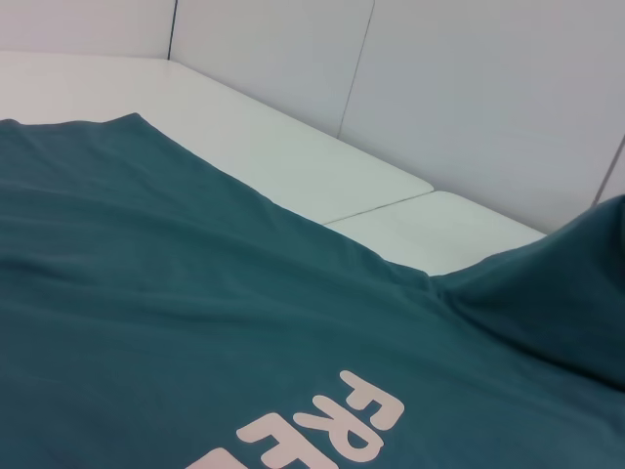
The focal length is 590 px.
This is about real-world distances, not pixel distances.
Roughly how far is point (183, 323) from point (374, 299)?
0.164 m

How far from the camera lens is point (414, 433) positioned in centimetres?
35.7

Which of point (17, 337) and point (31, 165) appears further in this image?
point (31, 165)

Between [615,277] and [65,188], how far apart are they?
446 mm

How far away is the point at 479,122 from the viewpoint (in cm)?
80.3

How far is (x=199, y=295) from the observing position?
1.385 ft

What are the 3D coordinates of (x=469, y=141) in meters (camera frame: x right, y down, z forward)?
(0.222, -0.133, 0.817)

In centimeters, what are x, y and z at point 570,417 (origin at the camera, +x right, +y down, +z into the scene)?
(17.9, 12.2, 40.8)

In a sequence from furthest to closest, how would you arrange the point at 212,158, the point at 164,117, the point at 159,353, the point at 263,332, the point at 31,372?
the point at 164,117 → the point at 212,158 → the point at 263,332 → the point at 159,353 → the point at 31,372

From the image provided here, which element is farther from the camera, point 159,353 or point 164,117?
point 164,117

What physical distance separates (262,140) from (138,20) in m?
0.369

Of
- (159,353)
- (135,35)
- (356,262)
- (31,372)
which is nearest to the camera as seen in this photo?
(31,372)

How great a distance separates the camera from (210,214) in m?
0.551

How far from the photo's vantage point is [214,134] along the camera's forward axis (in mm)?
781

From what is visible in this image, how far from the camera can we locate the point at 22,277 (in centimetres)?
38.8

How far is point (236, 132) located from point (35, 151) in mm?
297

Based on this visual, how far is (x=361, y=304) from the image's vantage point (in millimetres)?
472

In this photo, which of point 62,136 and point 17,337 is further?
point 62,136

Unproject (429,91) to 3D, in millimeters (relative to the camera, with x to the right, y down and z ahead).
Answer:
(171, -205, 833)

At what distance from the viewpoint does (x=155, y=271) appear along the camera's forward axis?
43.9cm

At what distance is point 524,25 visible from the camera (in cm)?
74.5

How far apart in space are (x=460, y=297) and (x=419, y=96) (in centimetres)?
42.7

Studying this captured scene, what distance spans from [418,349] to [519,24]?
502 millimetres
